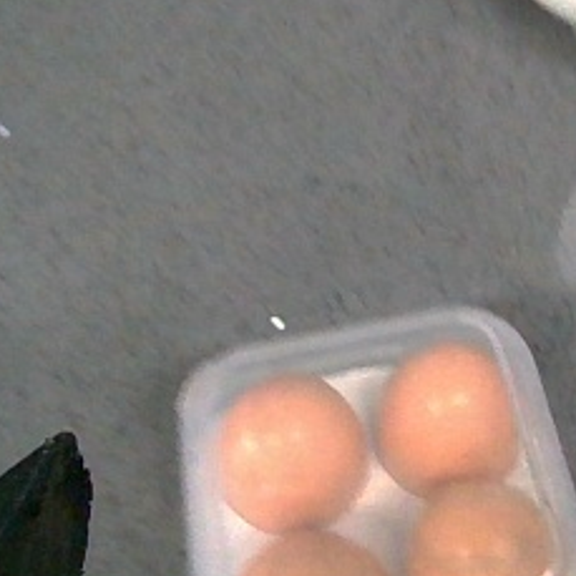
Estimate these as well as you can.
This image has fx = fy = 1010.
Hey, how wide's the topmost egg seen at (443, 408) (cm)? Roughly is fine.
4 cm wide.
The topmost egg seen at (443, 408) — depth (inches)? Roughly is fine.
11 in from the camera.
